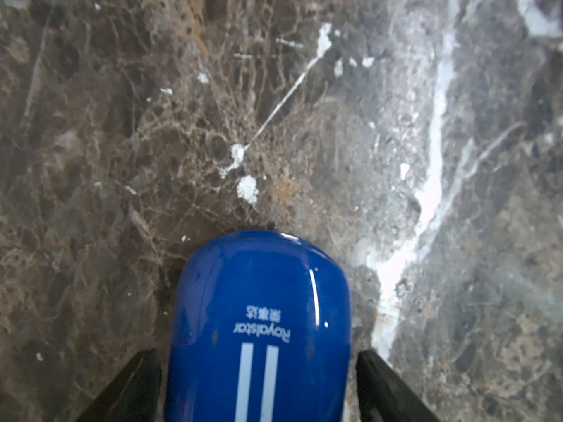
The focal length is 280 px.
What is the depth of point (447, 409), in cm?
10.8
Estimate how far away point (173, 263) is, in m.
0.107
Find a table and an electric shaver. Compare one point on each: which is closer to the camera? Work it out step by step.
Table: at (34, 130), depth ≈ 10.5 cm
Electric shaver: at (258, 302), depth ≈ 7.3 cm
Compare the depths: 7.3 < 10.5
Answer: electric shaver
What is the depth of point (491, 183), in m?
0.101
